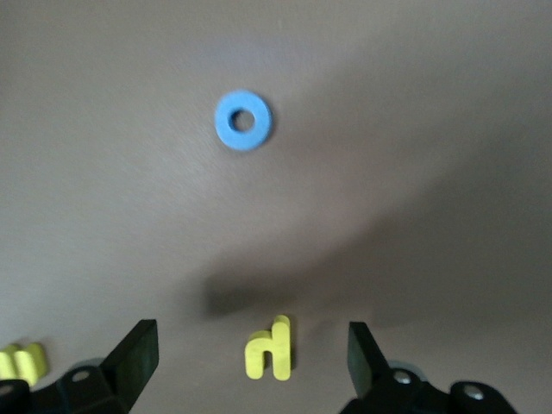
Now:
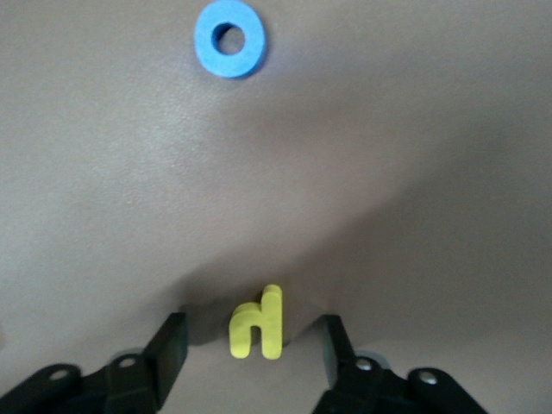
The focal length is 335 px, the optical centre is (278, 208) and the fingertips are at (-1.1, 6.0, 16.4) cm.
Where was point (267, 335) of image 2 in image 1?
[278, 359]
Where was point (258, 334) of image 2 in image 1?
[269, 358]
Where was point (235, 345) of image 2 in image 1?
[250, 367]
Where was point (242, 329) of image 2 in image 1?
[256, 354]
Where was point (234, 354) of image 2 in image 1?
[249, 375]
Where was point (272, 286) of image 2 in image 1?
[282, 316]
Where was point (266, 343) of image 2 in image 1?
[276, 366]
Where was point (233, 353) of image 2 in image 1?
[248, 374]
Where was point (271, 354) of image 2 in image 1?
[281, 376]
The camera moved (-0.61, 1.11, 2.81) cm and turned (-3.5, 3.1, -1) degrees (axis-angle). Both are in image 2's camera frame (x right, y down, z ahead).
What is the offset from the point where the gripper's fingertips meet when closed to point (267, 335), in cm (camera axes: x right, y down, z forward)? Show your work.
In image 1: (278, 359)
Lens distortion: small
Corrected for the turn = (278, 359) rotated by (3.5, -3.1, 1) degrees = (258, 335)
Shift in x = 258 - 267 = -9 px, too small to triangulate
Depth ≈ 14.5 cm
Right of the camera = (x - centre x) * depth / focal length = (267 - 278) * 14.5 / 335 = -0.5 cm
Down from the camera = (y - centre y) * depth / focal length = (335 - 208) * 14.5 / 335 = 5.5 cm
From the fingertips = (right, down, depth) - fingertips = (-0.5, 5.5, 14.5) - (-1.1, 6.0, 16.4) = (0.6, -0.5, -1.9) cm
If I closed now, would that point be between the fingertips? yes
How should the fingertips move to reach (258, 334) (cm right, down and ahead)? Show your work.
In image 1: (269, 358)
Lens distortion: small
Corrected for the turn = (269, 358) rotated by (3.5, -3.1, 1) degrees = (249, 334)
Shift in x = 249 - 258 = -9 px, too small to triangulate
Depth ≈ 15.4 cm
Right of the camera = (x - centre x) * depth / focal length = (258 - 278) * 15.4 / 335 = -0.9 cm
Down from the camera = (y - centre y) * depth / focal length = (334 - 208) * 15.4 / 335 = 5.8 cm
From the fingertips = (right, down, depth) - fingertips = (-0.9, 5.8, 15.4) - (-1.1, 6.0, 16.4) = (0.2, -0.2, -1.0) cm
If I closed now, would that point be between the fingertips? yes
